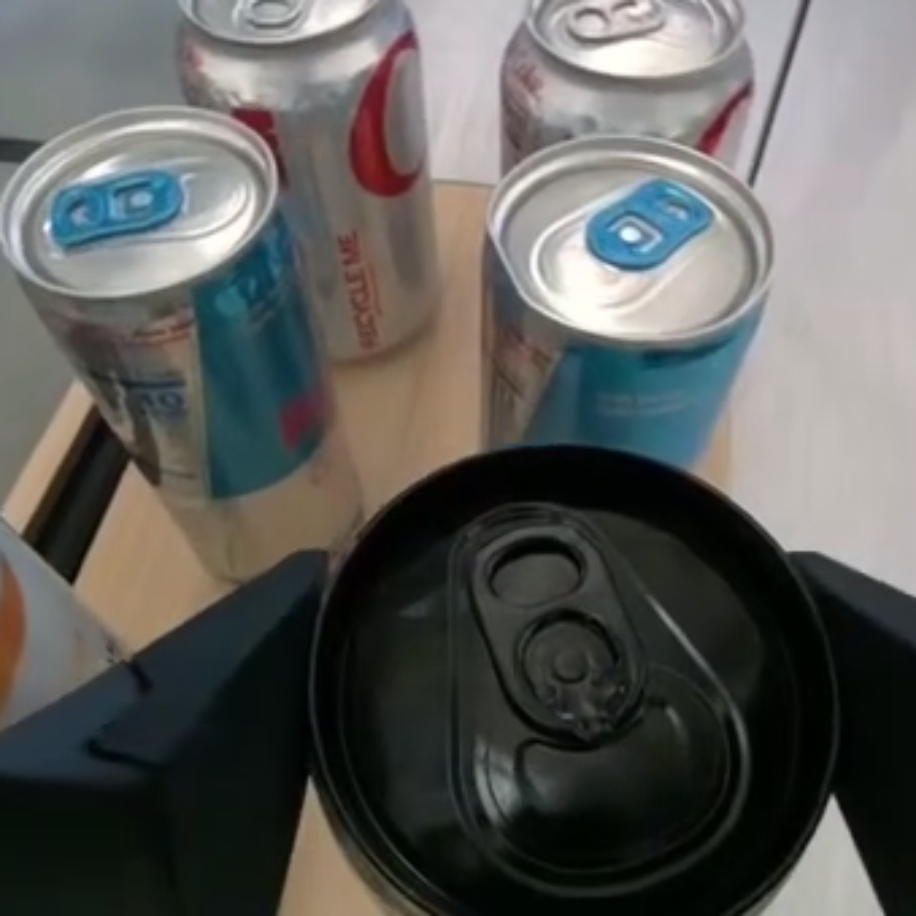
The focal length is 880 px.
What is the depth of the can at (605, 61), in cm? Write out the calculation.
Physical size ≈ 6.0 cm
Endpoints: (502, 65), (750, 56)
Size in the image = √((750 - 502)² + (65 - 56)²) = 248 px
Depth = focal length × physical size / size in the image = 880 × 6.0 / 248 = 21.3 cm
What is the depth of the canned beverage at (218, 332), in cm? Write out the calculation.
Physical size ≈ 4.8 cm
Endpoints: (82, 378), (307, 303)
Size in the image = √((307 - 82)² + (378 - 303)²) = 237 px
Depth = focal length × physical size / size in the image = 880 × 4.8 / 237 = 17.8 cm
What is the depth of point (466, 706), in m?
0.089
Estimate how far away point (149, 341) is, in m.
0.167
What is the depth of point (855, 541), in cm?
32.2
